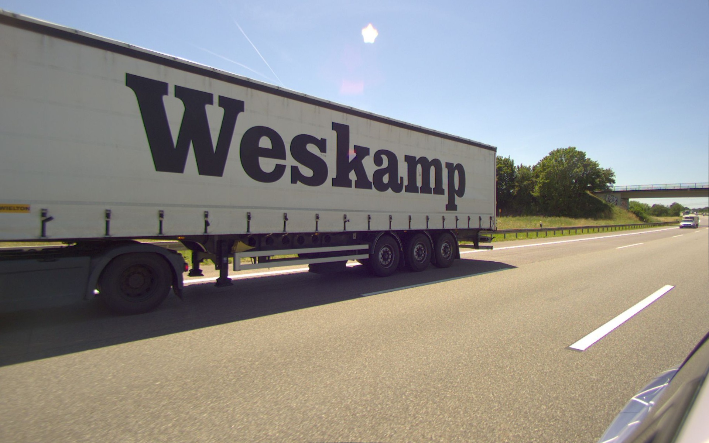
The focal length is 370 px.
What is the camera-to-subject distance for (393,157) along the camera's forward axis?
9.69m

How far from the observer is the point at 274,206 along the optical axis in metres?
7.23

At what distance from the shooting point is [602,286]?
7.97 m

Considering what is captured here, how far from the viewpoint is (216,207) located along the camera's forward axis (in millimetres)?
6462

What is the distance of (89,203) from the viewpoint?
5247mm

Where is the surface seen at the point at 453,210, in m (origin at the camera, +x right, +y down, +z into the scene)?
(3.21, -0.21, 11.36)

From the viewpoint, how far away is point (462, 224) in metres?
11.7

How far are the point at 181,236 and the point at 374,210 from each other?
445 centimetres

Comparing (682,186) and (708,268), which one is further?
(682,186)

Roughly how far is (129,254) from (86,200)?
1.29 m

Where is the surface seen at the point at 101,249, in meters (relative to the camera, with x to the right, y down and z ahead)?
(-4.50, 0.56, 6.65)

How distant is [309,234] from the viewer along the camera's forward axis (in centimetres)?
832

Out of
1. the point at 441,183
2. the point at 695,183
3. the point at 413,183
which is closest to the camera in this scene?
the point at 413,183

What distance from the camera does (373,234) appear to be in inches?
390

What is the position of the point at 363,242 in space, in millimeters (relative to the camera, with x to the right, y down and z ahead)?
(356, 648, 9659)

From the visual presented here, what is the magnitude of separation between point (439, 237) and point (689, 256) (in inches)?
426

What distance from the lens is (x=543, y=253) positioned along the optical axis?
1549cm

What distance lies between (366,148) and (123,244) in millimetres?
5455

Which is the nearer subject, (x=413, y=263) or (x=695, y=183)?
(x=413, y=263)

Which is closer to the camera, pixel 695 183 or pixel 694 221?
pixel 694 221

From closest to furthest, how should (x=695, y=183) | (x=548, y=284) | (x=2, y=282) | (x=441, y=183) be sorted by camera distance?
1. (x=2, y=282)
2. (x=548, y=284)
3. (x=441, y=183)
4. (x=695, y=183)

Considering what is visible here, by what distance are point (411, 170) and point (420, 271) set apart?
2727 mm

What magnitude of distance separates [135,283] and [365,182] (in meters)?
5.22
